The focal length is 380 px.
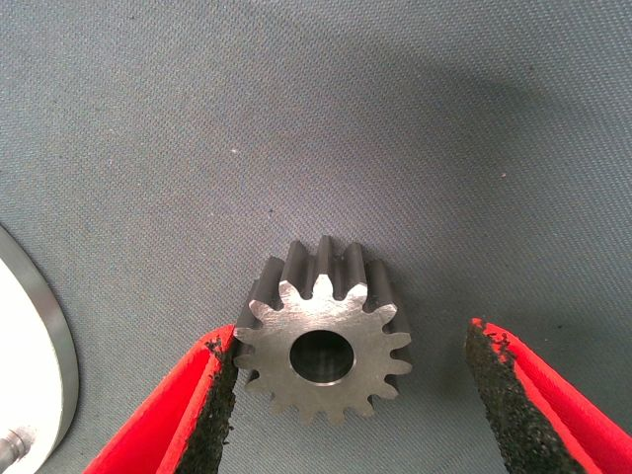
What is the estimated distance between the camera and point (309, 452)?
12.7 cm

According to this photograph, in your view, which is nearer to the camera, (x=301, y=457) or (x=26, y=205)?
(x=26, y=205)

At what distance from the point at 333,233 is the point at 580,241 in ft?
0.215

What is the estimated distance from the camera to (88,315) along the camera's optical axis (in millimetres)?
110

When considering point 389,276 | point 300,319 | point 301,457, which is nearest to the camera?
point 300,319

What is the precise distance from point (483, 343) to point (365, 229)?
3.9 cm

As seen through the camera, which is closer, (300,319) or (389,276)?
(300,319)

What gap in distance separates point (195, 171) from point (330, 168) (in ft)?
0.112

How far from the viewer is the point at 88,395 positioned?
11.9 centimetres

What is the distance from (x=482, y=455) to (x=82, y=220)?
14.4 centimetres

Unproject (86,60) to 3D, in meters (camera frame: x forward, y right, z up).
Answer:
(0.088, -0.055, 0.040)

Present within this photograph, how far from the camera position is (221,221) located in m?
0.100

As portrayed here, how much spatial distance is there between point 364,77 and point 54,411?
129 millimetres

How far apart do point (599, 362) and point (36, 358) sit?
164 mm

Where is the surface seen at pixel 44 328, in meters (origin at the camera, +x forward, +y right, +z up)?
(0.105, -0.077, -0.027)

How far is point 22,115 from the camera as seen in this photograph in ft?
0.302

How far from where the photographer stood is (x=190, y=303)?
108mm

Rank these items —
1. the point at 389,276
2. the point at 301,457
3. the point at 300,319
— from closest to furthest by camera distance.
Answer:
1. the point at 300,319
2. the point at 389,276
3. the point at 301,457

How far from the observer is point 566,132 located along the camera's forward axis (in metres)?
0.091

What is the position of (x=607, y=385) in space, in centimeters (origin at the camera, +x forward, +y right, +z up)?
(11.5, 8.7, -4.7)

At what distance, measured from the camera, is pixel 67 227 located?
0.101m

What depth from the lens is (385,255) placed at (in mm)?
102
